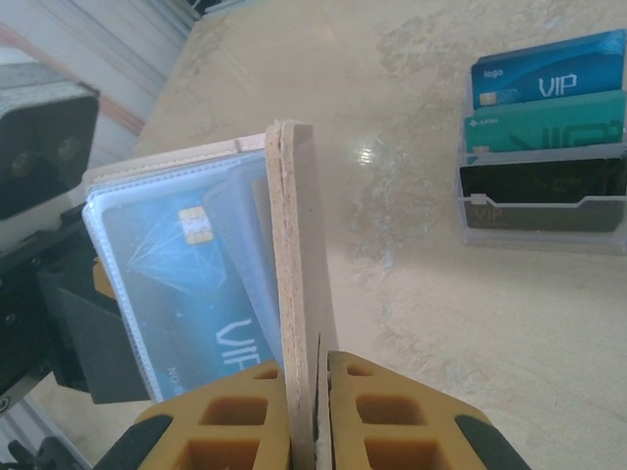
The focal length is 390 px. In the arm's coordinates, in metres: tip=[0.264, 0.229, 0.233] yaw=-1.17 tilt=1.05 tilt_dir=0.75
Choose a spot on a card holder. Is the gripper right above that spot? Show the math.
Card holder: pixel (292, 236)
Where the gripper would land: (483, 413)
Error right in the image ≈ 0.019 m (measured in the arm's xy plane; from this camera angle, the point appears left of the landing spot)
Error up in the image ≈ 0.015 m
Image right, in the arm's axes = (cos(yaw), sin(yaw)) = (cos(-1.17), sin(-1.17)) = (0.390, -0.921)
Image up, in the arm's axes = (-sin(yaw), cos(yaw)) = (0.921, 0.390)
Move = error right × image right + error up × image up = 0.019 × (0.390, -0.921) + 0.015 × (0.921, 0.390) = (0.021, -0.012) m
Goal = tip + move = (0.264, 0.229) + (0.021, -0.012) = (0.285, 0.217) m
Distance to move = √(0.021² + (-0.012)²) = 0.024 m
Lined up (within 0.02 m)? 0.024 ≥ 0.02, so no
